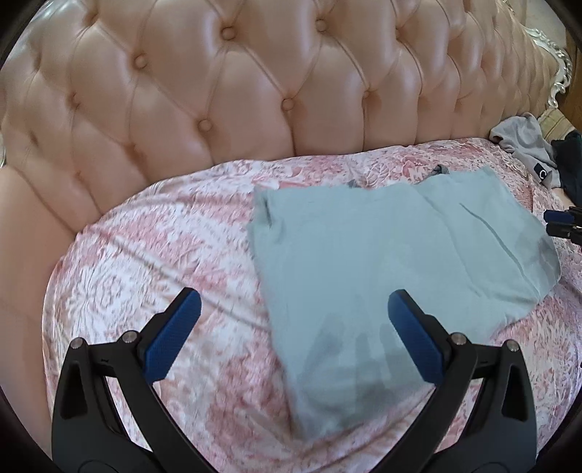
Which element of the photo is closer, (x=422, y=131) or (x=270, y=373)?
(x=270, y=373)

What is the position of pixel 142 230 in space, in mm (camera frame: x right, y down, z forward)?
(-186, -1, 232)

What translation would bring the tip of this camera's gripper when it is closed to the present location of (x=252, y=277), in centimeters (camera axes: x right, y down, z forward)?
(-3.5, 0.6, 6.1)

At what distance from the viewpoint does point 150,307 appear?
173 millimetres

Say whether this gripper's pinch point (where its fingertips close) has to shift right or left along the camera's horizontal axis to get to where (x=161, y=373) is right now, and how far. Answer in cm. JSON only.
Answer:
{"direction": "left", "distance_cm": 4.9}

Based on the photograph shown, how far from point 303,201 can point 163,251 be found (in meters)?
0.162

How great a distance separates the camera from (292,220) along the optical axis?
0.744 feet

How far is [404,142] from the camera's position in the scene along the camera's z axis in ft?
1.178

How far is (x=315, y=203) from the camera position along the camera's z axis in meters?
0.240

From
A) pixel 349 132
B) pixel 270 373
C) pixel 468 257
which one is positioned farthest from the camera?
pixel 349 132

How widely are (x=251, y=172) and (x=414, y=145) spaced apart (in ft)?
1.026

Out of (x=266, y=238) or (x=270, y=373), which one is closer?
(x=270, y=373)

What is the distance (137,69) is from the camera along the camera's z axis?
0.160m

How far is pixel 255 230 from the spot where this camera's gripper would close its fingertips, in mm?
105

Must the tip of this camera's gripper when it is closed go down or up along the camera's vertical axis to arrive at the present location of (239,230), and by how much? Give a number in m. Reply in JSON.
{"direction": "up", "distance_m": 0.035}

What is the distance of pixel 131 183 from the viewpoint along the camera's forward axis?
0.839 feet

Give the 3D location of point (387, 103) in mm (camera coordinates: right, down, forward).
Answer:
(151, -204, 293)

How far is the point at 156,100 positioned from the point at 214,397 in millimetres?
313

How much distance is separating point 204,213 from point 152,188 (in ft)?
0.377

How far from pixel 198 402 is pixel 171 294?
0.337 ft

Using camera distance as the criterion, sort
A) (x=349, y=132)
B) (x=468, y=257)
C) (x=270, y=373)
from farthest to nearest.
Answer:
(x=349, y=132)
(x=468, y=257)
(x=270, y=373)

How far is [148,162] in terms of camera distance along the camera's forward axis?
248 mm

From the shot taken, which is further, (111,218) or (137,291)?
(111,218)

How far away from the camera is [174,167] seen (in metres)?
0.269

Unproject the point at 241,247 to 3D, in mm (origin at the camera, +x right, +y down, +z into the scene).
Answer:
(-49, 16, 210)

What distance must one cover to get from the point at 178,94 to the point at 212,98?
44mm

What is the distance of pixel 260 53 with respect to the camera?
0.665ft
